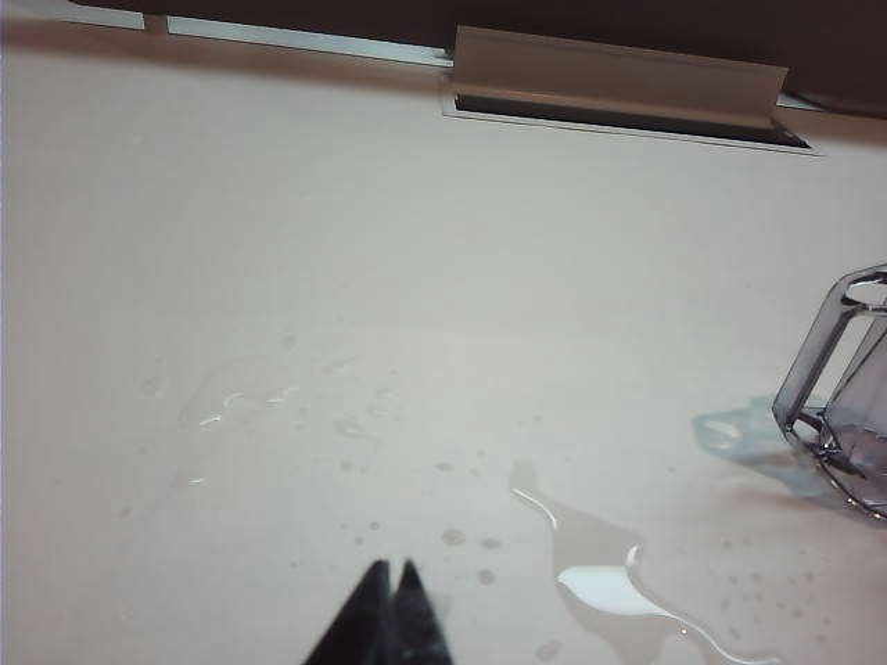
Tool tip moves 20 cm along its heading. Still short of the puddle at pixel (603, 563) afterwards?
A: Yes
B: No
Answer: B: No
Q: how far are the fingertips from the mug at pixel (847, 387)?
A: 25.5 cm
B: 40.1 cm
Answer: A: 25.5 cm
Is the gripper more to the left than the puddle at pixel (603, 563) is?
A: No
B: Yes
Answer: B: Yes
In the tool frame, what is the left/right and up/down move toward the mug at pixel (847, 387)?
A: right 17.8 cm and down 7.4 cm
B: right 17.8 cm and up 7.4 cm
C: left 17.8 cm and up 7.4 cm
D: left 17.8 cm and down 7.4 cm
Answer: A: right 17.8 cm and down 7.4 cm
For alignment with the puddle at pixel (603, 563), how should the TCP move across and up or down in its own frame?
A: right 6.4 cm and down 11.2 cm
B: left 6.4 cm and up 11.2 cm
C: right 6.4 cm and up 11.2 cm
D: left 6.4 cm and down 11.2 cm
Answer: A: right 6.4 cm and down 11.2 cm
